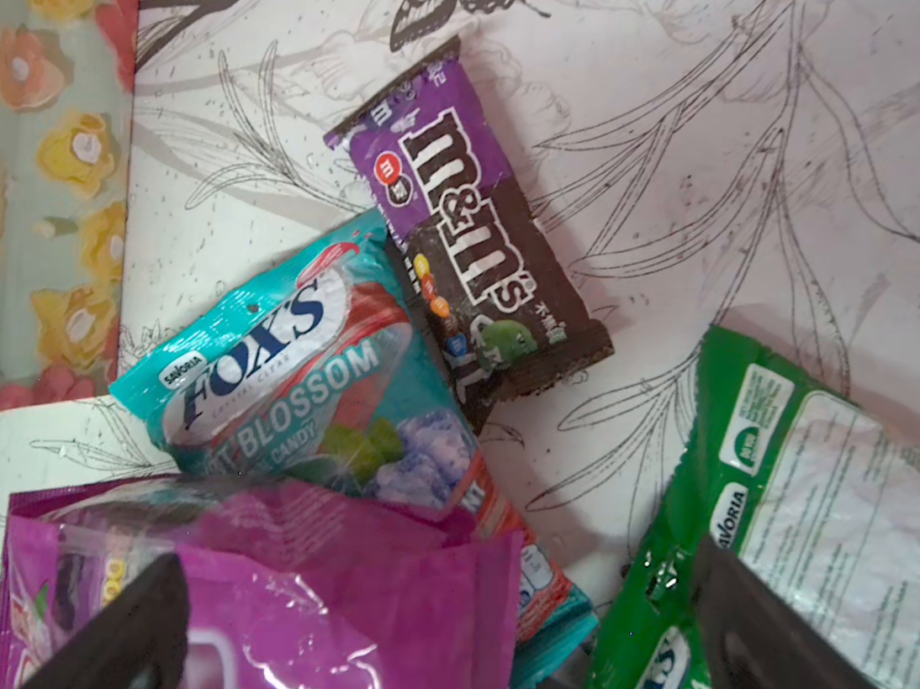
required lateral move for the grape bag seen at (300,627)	Left
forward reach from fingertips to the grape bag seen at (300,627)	1.4 cm
